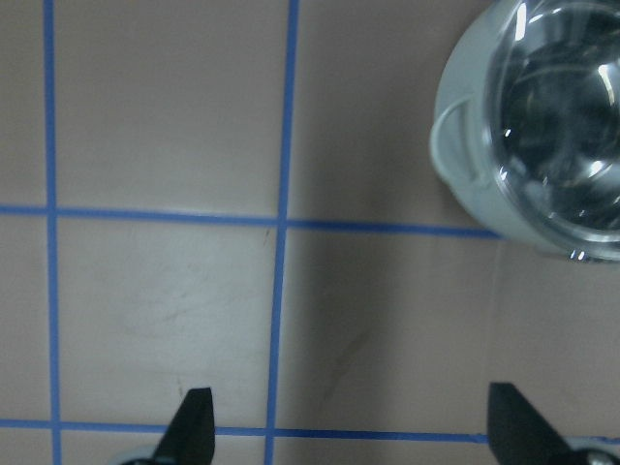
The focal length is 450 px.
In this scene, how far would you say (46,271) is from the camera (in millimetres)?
474

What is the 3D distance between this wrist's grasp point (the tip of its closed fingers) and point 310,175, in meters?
0.33

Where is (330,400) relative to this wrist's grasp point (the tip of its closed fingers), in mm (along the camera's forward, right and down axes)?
(346, 7, 132)

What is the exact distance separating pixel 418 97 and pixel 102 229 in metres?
0.36

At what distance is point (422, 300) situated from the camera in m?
0.49

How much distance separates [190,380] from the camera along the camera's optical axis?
0.50 m

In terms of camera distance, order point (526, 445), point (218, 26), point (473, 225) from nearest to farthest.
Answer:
point (526, 445), point (218, 26), point (473, 225)

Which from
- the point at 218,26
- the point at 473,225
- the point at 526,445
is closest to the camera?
the point at 526,445

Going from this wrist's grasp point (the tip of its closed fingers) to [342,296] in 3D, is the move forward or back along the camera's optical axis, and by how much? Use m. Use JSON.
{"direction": "forward", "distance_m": 0.328}

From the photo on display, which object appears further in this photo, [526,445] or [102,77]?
[102,77]

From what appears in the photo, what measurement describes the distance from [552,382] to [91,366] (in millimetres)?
519

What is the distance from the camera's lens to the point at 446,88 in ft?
1.35

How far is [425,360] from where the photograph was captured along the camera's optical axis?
0.50m

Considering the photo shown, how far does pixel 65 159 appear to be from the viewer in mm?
456

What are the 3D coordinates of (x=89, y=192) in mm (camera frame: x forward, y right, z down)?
(462, -232, -41)

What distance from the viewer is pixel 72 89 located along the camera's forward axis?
1.463 feet

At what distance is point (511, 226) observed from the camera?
0.38m

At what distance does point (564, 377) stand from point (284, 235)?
359 millimetres

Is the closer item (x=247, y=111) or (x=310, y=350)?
(x=247, y=111)

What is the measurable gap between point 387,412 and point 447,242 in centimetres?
20.5

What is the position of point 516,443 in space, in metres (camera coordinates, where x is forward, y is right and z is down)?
(0.124, 0.056, 0.059)

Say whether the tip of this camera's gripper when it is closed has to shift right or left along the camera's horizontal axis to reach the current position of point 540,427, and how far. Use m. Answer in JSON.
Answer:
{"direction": "right", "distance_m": 0.046}

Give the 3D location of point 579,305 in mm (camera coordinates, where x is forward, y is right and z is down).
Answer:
(500, 297, 83)

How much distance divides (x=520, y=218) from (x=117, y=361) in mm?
432

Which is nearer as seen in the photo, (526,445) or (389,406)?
(526,445)

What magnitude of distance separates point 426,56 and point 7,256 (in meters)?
0.48

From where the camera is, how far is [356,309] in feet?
1.61
